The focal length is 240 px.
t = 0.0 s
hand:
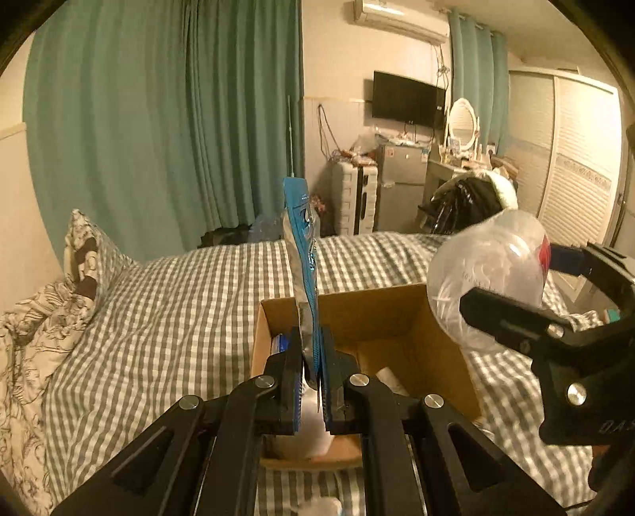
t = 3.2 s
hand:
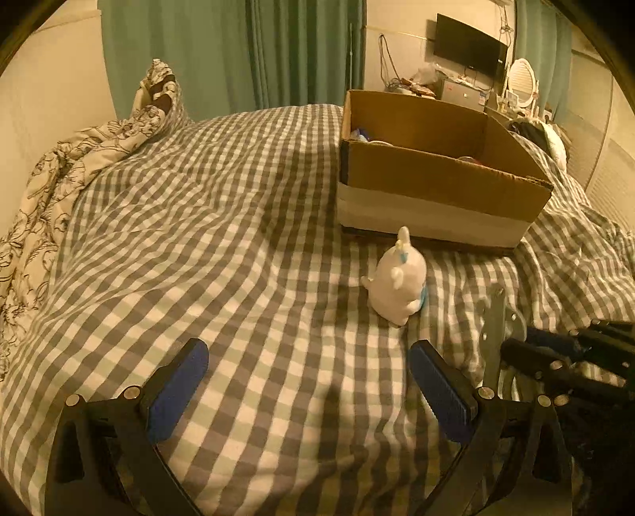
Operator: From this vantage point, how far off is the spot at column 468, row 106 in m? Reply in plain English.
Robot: Approximately 1.23 m.
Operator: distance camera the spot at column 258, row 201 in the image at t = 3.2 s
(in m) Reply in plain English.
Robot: I'd say 0.28 m.
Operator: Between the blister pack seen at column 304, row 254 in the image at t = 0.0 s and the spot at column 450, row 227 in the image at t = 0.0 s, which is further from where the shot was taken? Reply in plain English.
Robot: The spot at column 450, row 227 in the image at t = 0.0 s, by depth.
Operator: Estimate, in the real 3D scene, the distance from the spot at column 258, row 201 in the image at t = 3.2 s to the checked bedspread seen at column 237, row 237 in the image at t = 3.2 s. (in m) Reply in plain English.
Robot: Around 0.09 m.
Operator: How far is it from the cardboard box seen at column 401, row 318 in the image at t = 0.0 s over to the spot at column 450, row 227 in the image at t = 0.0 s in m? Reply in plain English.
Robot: About 1.14 m, straight-line.
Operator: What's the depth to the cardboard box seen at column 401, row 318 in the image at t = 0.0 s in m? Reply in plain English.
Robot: Maybe 0.33 m.
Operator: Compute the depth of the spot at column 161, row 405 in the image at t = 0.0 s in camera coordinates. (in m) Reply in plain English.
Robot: 0.27 m.
